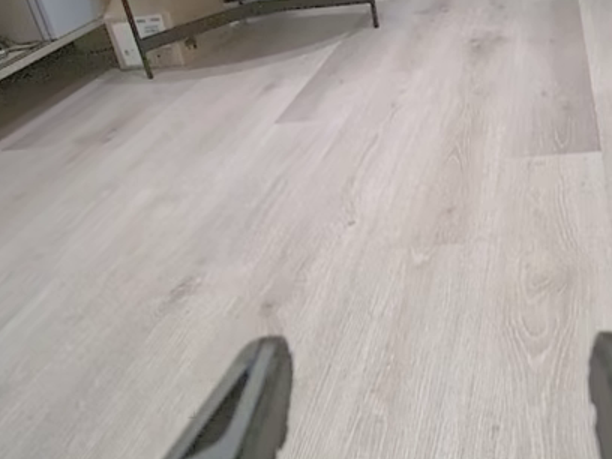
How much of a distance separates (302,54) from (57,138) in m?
0.73

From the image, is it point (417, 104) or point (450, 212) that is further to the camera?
point (417, 104)

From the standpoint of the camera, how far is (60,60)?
283.8 centimetres

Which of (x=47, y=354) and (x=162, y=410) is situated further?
(x=47, y=354)

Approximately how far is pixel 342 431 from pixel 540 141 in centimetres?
79.8

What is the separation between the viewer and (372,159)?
4.899ft

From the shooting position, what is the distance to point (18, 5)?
225.0cm

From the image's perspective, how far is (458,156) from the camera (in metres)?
1.42

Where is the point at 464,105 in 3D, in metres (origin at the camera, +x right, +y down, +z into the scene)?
(0.356, -0.276, 1.652)

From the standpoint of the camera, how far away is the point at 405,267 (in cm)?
110.9

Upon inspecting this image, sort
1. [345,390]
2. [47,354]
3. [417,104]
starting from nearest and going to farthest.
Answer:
[345,390] → [47,354] → [417,104]

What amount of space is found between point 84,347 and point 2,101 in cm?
165.4

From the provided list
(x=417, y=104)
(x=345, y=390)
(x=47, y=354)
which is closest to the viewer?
(x=345, y=390)

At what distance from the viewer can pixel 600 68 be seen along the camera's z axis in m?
1.68

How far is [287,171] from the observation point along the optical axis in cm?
154.2

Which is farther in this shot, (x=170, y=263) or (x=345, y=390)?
(x=170, y=263)

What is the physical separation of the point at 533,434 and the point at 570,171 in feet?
2.10

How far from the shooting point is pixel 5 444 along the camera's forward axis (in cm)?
97.8

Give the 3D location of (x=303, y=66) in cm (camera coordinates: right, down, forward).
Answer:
(0.1, -46.8, 220.7)

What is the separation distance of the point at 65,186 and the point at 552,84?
1103 mm

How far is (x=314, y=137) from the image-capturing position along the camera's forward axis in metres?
1.67

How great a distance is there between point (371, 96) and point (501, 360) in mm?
1079

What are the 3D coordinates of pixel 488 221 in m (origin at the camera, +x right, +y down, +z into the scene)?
(0.294, -0.012, 1.177)
